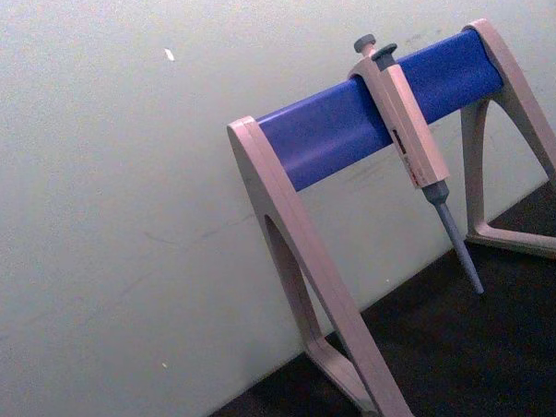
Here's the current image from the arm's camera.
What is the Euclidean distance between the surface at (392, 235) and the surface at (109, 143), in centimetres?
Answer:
33.3 centimetres
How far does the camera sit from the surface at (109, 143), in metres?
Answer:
0.336 metres
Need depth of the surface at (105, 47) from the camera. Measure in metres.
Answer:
0.321 metres
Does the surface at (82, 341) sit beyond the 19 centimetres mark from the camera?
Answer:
Yes
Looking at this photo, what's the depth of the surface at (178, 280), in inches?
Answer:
15.0 inches
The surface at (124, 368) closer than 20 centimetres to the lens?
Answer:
No
